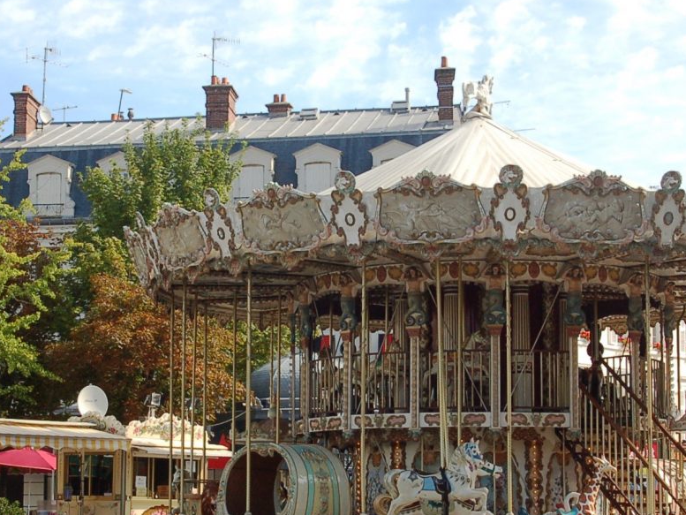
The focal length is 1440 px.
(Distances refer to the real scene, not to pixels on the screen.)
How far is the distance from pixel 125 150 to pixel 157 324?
8506 millimetres

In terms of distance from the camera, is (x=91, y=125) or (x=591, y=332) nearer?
(x=591, y=332)

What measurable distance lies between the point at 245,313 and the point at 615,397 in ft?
24.0

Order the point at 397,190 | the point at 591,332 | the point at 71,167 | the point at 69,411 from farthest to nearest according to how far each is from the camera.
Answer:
the point at 71,167 > the point at 69,411 > the point at 591,332 > the point at 397,190

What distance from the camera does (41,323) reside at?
123 ft

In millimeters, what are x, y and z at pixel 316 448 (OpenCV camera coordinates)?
(-384, 2774, 20880)

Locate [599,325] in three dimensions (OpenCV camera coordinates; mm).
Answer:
(4208, 1120, 23929)

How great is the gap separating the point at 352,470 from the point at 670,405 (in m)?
5.41

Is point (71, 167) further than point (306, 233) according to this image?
Yes

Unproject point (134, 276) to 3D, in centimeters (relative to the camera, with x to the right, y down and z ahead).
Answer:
(-540, 48, 3703)

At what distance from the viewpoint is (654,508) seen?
20.4m

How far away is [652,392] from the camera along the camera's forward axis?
75.3 ft

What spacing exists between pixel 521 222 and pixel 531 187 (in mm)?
621

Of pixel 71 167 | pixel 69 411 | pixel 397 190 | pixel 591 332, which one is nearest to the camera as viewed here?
pixel 397 190

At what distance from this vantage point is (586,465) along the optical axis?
20.8 m

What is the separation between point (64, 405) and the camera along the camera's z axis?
36.8 m

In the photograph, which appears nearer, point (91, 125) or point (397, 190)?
point (397, 190)

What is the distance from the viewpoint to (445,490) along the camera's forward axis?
18750mm

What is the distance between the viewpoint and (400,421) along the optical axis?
20816mm

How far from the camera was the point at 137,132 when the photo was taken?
50.0 metres

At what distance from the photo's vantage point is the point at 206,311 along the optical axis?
25611 millimetres

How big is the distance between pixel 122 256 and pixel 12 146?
14.0 m

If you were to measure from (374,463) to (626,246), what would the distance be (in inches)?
213
